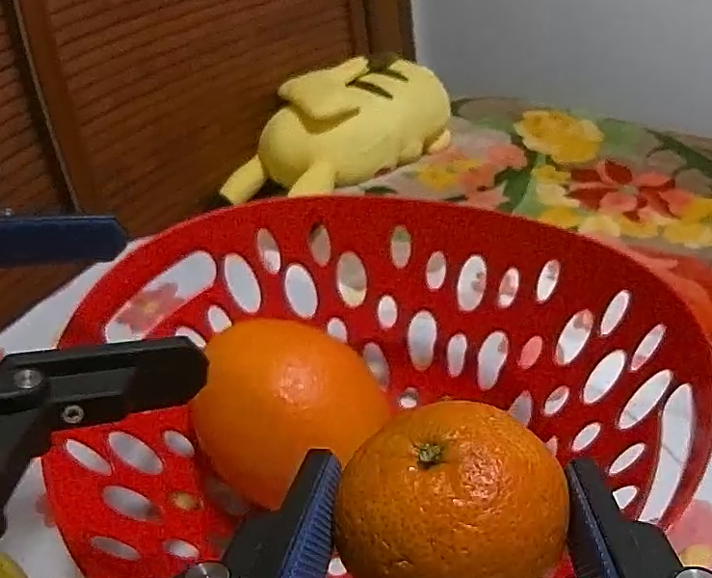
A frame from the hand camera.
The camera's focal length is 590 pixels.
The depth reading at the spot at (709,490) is 22 centimeters.
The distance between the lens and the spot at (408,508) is 9 centimeters.
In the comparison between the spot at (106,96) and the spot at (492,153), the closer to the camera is the spot at (106,96).
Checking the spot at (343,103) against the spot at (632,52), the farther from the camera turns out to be the spot at (632,52).
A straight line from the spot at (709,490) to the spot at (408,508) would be 21 centimeters long.
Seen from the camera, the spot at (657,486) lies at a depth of 23 centimeters.
